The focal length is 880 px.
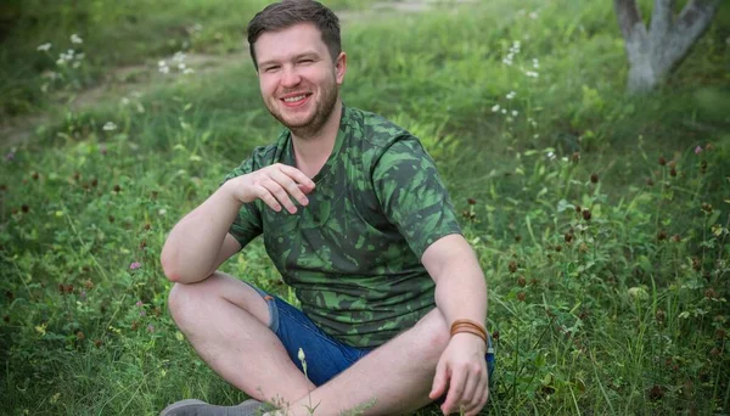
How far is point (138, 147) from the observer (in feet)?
17.4

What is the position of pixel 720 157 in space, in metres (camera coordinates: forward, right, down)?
(4.36, 1.76, -0.25)

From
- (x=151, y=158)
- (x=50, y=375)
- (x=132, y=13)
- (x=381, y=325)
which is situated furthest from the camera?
(x=132, y=13)

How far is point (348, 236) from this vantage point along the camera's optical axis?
2775 mm

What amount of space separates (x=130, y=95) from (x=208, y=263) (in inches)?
150

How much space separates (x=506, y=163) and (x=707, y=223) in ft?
4.39

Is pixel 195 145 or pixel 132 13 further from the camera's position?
pixel 132 13

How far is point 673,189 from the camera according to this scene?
4242mm

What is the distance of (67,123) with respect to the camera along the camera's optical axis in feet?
19.0

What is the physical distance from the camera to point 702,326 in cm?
326

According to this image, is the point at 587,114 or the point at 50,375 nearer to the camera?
the point at 50,375

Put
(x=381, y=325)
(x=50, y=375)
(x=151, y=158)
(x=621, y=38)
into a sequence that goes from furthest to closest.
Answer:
(x=621, y=38) → (x=151, y=158) → (x=50, y=375) → (x=381, y=325)

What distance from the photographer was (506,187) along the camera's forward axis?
462 centimetres

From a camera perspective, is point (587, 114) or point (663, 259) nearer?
point (663, 259)

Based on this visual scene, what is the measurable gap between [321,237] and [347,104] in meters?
2.84

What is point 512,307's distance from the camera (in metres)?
3.29

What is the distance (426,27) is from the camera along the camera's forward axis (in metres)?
7.02

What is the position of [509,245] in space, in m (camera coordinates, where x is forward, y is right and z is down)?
(4.06, 0.67, 0.17)

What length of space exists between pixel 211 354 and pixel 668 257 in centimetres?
197

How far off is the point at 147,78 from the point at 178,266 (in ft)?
14.2

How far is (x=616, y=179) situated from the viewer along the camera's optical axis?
4609mm

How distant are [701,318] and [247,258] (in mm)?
1947

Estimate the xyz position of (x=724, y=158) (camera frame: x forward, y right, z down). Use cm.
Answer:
(433, 177, -24)
